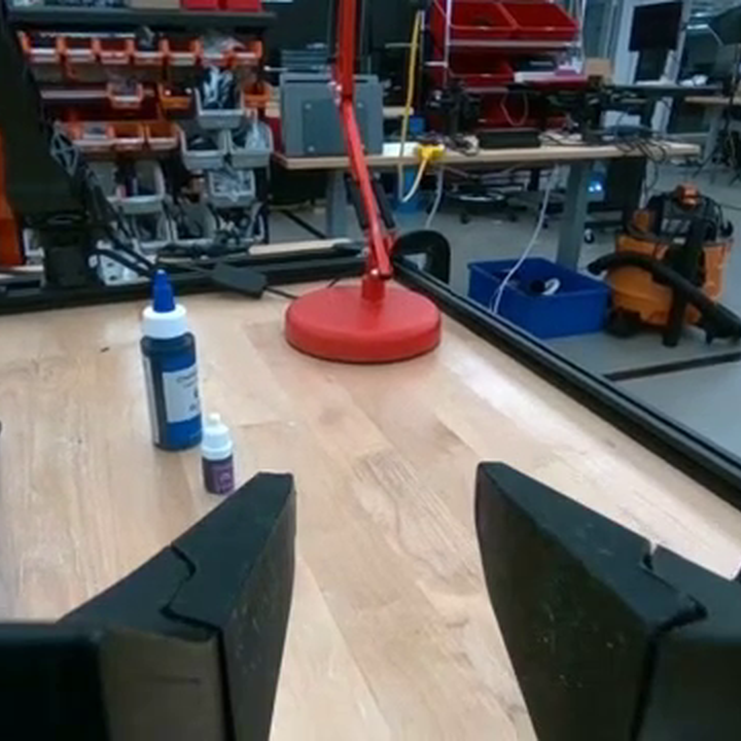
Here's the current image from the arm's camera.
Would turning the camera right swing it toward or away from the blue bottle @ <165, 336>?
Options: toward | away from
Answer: away from
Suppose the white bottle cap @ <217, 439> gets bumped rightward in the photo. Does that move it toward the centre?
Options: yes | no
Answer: yes
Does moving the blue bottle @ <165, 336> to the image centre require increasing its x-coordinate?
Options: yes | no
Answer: yes
